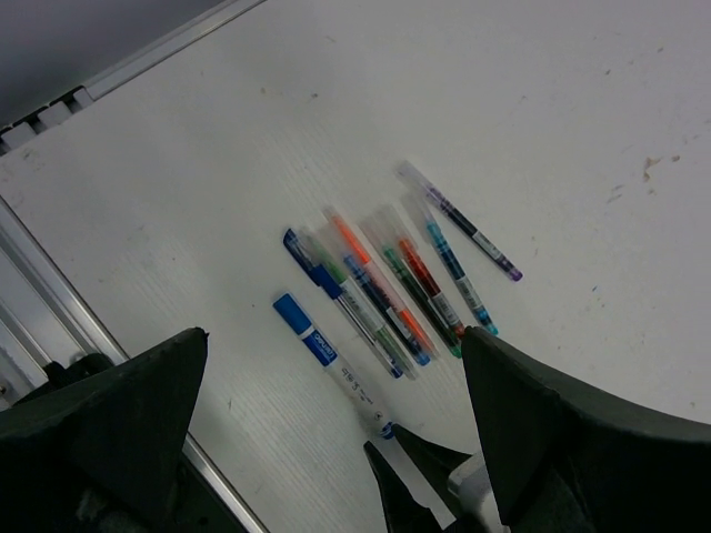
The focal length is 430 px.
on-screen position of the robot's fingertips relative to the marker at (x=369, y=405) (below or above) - above
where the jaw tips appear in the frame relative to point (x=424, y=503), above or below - above
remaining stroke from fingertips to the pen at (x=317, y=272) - 14.6 cm
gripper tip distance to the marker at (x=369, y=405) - 22.6 cm
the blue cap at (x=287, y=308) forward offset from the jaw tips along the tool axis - 12.1 cm
